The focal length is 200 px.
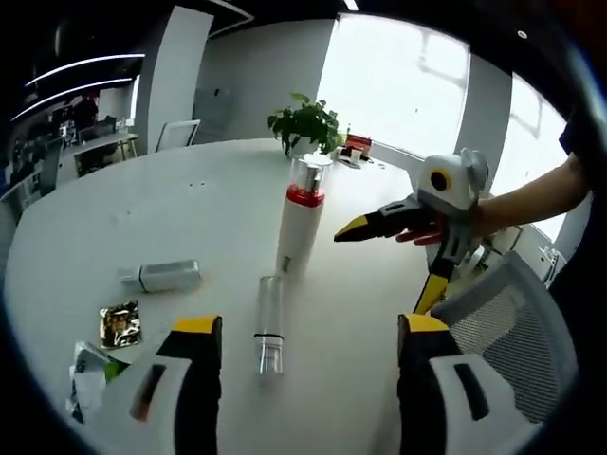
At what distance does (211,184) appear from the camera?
0.509 metres

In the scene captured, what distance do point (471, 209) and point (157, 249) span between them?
444mm

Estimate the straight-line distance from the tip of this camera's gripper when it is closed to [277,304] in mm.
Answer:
92

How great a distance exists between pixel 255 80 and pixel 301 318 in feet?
10.299

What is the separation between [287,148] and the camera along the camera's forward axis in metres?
0.931

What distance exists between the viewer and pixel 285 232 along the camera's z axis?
0.238m

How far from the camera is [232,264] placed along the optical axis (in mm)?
279

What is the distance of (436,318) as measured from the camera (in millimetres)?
254

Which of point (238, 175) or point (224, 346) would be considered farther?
point (238, 175)

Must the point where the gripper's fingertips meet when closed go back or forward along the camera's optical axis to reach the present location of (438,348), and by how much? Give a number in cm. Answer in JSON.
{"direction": "back", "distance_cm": 6.0}

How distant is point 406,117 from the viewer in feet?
6.202

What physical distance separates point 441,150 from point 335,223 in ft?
7.440

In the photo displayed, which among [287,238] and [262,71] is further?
[262,71]

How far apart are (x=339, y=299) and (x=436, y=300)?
0.448 feet

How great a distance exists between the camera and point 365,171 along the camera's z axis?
1.082 meters

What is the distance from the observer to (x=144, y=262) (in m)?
0.228

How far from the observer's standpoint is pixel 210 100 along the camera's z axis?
260.7 cm

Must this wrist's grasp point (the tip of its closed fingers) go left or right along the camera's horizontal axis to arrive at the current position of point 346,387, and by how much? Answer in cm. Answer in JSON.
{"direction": "right", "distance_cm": 4.3}

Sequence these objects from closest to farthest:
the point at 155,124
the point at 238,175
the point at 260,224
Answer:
the point at 260,224, the point at 238,175, the point at 155,124

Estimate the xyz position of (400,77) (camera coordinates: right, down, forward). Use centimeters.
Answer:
(110.6, -178.0, 168.3)

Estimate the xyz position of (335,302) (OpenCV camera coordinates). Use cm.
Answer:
(3.8, 10.3, 25.7)

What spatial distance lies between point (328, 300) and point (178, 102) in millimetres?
3017

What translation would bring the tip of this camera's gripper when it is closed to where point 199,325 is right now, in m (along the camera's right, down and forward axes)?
(-0.053, 0.000, -0.041)

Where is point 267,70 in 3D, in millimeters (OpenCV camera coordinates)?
(-560, -2221, 2159)

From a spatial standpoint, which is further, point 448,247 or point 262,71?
point 262,71

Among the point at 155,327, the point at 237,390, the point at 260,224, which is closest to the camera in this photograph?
the point at 237,390

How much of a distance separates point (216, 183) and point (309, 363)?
0.512 metres
